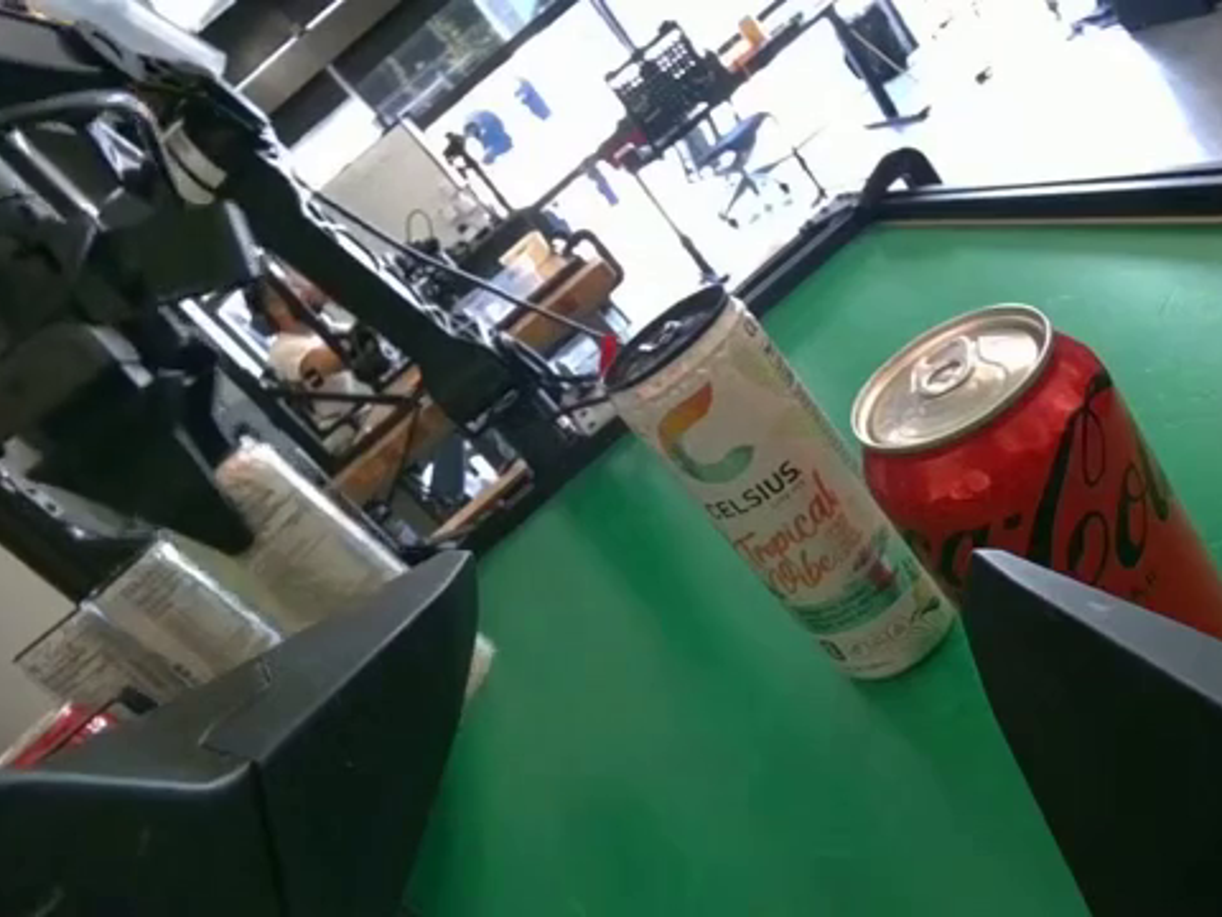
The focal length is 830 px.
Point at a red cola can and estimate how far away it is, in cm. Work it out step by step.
Location: (1014, 469)
Endpoints: (935, 574), (1151, 454)
Size in pixels = sqrt((1151 - 935)**2 + (574 - 454)**2) = 247 px
True size ~ 5.8 cm
Distance = focal length * true size / size in pixels = 830 * 5.8 / 247 = 19.5 cm
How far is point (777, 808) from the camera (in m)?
0.32
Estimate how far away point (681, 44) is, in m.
3.55
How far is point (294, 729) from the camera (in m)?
0.06
